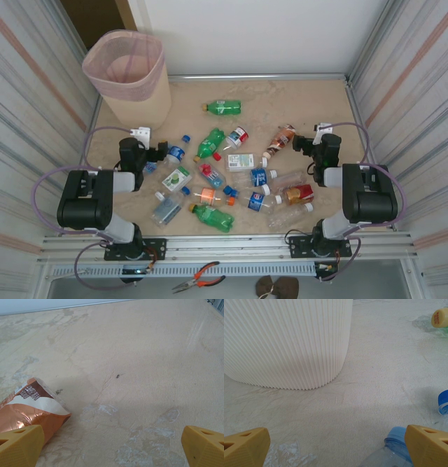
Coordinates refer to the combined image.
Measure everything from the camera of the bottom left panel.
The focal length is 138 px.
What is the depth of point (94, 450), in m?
0.15
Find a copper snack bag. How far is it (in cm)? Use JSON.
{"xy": [31, 407], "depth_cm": 11.6}
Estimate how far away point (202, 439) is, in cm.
7.4
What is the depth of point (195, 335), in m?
0.25
